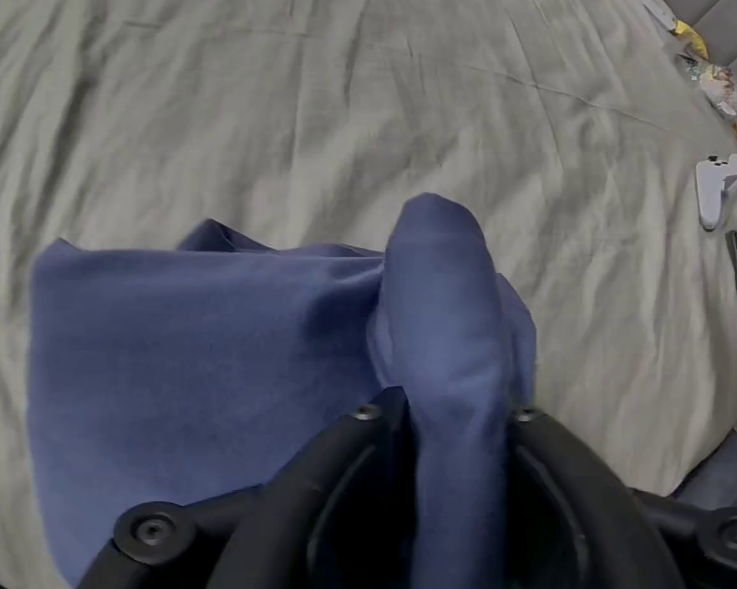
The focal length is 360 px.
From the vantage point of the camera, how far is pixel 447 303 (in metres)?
0.108

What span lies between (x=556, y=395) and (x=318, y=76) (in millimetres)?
246

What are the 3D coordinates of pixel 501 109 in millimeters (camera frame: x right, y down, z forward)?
(96, -137, 229)

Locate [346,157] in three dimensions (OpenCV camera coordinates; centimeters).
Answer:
(-1.4, -7.4, 19.0)

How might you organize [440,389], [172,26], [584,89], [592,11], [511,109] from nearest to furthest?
[440,389], [172,26], [511,109], [584,89], [592,11]

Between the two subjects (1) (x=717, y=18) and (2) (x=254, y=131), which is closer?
(2) (x=254, y=131)

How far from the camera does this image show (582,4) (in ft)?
1.068

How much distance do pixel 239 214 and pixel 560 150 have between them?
9.21 inches

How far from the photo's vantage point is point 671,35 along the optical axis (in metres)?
0.400

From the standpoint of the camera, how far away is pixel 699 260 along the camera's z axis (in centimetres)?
25.4

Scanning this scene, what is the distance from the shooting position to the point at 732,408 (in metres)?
0.228

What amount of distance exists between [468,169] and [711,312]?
0.296 m

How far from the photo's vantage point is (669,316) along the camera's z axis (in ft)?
0.743

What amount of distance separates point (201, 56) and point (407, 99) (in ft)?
0.457

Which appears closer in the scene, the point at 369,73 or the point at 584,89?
the point at 369,73

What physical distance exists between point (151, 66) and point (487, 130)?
231 millimetres

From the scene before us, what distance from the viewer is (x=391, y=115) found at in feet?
0.667

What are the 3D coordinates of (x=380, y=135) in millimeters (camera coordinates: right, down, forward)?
(5, -93, 198)

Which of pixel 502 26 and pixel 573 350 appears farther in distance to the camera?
pixel 502 26

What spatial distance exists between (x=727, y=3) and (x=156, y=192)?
1.066 m

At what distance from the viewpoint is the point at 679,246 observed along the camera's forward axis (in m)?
0.249

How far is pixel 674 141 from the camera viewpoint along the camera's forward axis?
0.962ft

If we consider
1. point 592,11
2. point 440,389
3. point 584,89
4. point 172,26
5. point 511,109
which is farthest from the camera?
point 592,11
